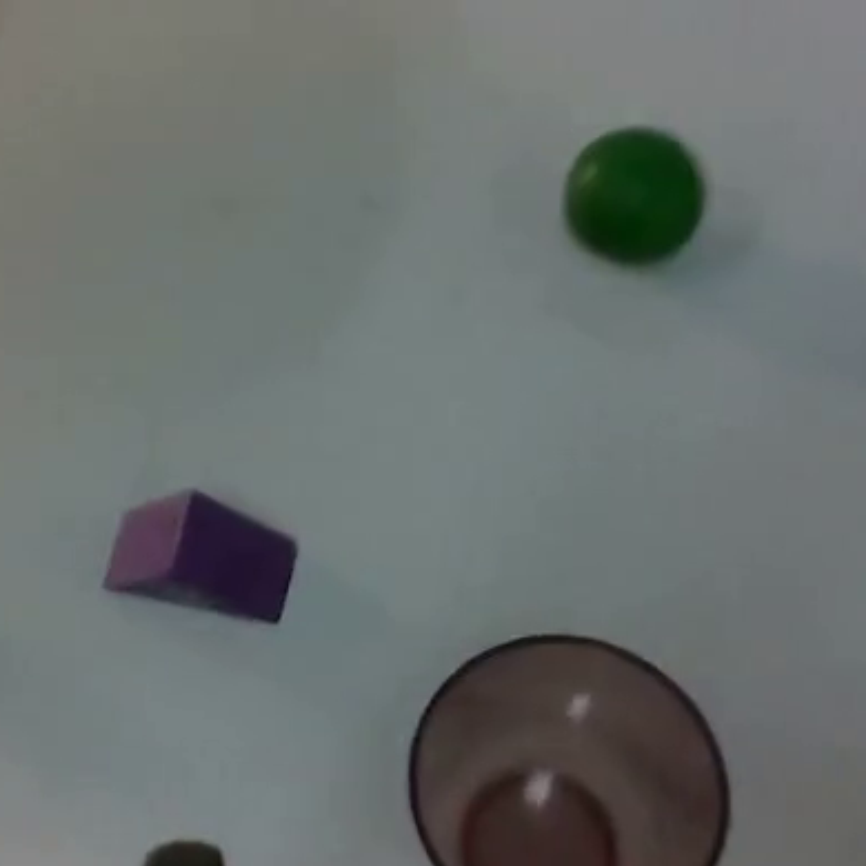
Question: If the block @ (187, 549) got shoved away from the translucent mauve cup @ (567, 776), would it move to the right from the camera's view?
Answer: No.

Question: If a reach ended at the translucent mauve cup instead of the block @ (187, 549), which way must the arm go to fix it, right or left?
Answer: Left.

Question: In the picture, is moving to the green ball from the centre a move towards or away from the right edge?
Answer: Towards.

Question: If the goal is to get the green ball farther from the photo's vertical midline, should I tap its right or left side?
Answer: Left.

